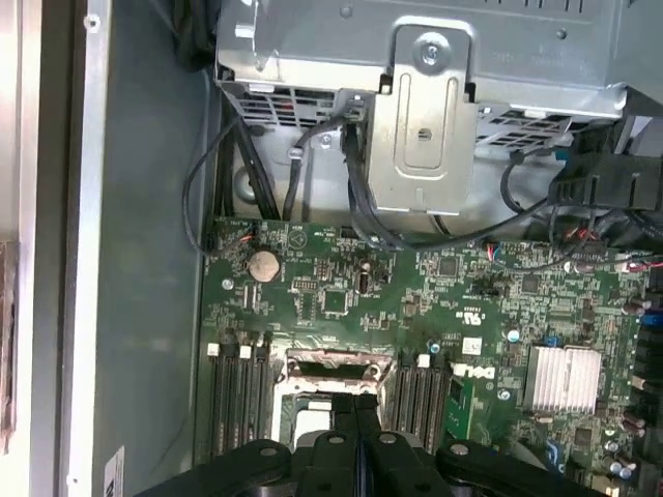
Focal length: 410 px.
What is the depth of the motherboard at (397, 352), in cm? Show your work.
Real span ≈ 30.3 cm
Opposite edges: (201, 338), (632, 370)
Apparent span = √((632 - 201)² + (370 - 338)²) = 432 px
Distance from the camera = focal length × real span / apparent span = 410 × 30.3 / 432 = 28.8 cm
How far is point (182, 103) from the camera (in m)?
0.215
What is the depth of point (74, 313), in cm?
12.3
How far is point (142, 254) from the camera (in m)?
0.180
